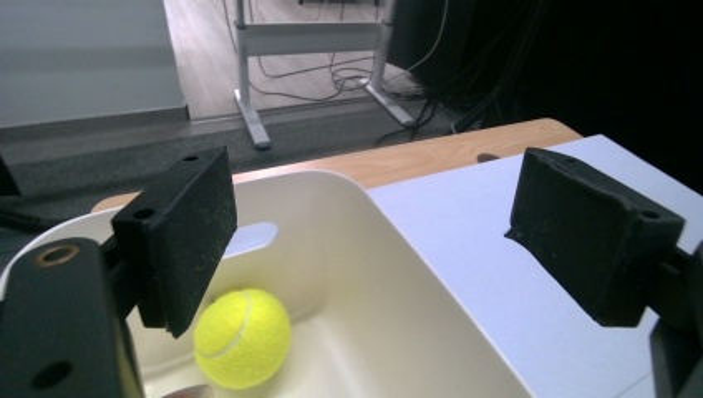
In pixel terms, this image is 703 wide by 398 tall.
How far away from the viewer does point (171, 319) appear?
72 mm

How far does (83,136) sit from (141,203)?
172.7 cm

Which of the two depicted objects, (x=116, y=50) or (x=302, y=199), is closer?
(x=302, y=199)

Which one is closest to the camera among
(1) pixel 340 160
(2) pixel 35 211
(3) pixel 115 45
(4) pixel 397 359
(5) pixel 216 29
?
(4) pixel 397 359

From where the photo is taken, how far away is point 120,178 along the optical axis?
132.0 cm

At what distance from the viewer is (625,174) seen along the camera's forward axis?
1.846 feet

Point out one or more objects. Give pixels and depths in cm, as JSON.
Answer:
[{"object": "bin floor", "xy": [320, 360], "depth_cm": 28.6}, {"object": "tennis ball", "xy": [242, 339], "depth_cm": 23.7}]

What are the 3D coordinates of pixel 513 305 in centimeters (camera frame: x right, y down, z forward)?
(15.7, 10.3, 34.3)

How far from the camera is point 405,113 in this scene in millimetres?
1950

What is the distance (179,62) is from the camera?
2.106 m

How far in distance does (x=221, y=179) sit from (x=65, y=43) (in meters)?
1.555

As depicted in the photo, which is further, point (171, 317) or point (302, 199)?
point (302, 199)

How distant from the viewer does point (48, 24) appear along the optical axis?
45.88 inches

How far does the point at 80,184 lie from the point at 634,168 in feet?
5.172

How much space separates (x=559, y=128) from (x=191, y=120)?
59.85 inches

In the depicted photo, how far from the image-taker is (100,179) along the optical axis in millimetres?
1295

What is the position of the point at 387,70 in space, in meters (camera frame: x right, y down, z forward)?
(0.248, -0.844, 2.362)

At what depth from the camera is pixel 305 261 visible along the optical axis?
28.0 cm
